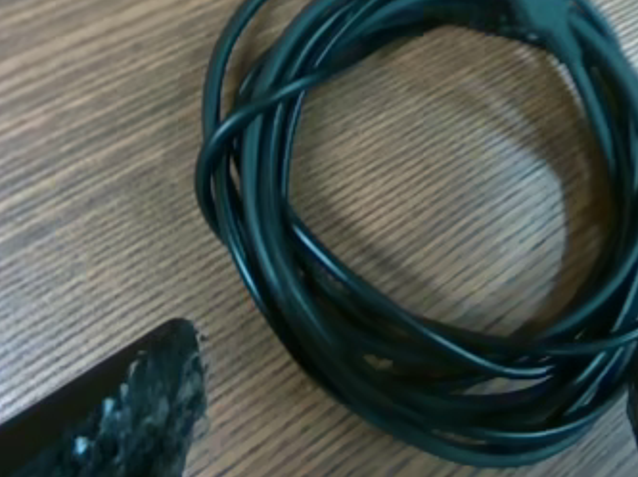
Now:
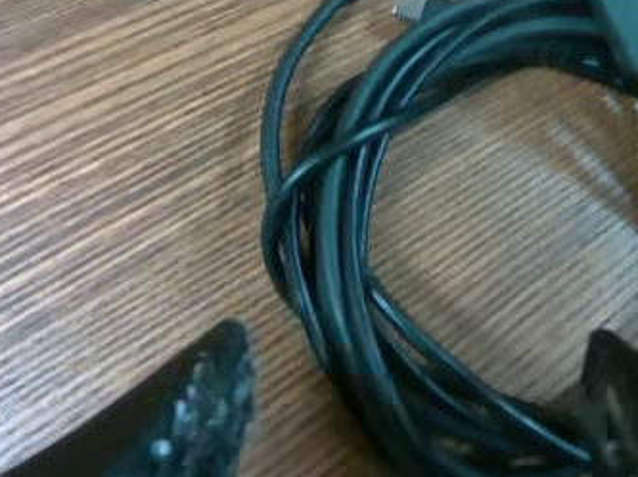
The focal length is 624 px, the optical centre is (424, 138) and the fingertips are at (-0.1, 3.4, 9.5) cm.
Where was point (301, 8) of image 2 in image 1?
out of view
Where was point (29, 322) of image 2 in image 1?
[31, 232]
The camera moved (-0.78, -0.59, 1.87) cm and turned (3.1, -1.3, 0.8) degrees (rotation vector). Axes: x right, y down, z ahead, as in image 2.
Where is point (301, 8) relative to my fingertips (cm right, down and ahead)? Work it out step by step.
In image 1: out of view, so can't triangulate
Estimated depth ~ 15.4 cm
Right of the camera = (x - centre x) * depth / focal length = (301 - 424) * 15.4 / 624 = -3.0 cm
Down from the camera = (y - centre y) * depth / focal length = (8 - 138) * 15.4 / 624 = -3.2 cm
From the fingertips = (right, down, depth) - fingertips = (-3.0, -3.2, 15.4) - (-0.1, 3.4, 9.5) = (-2.9, -6.6, 5.9) cm
Between the fingers? no
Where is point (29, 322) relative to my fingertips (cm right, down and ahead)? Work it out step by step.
In image 1: (31, 232)
Lens distortion: small
Without the rotation = (31, 232) rotated by (-3.1, 1.3, -0.8) degrees = (48, 271)
Shift in y = 271 - 322 = -51 px
Pixels from centre = 271 - 138 = 133 px
Depth = (focal length * move down - pixels from centre * move ahead) / shift = (624 * (-0.59) - 133 * 1.87) / (-51) = (-368.16 - 248.71) / (-51) = -616.87 / (-51) = 12.1 cm
Right of the camera = (x - centre x) * depth / focal length = (29 - 424) * 12.1 / 624 = -7.7 cm
Down from the camera = (y - centre y) * depth / focal length = (322 - 138) * 12.1 / 624 = 3.6 cm
From the fingertips = (right, down, depth) - fingertips = (-7.7, 3.6, 12.1) - (-0.1, 3.4, 9.5) = (-7.6, 0.2, 2.6) cm
Between the fingers? no
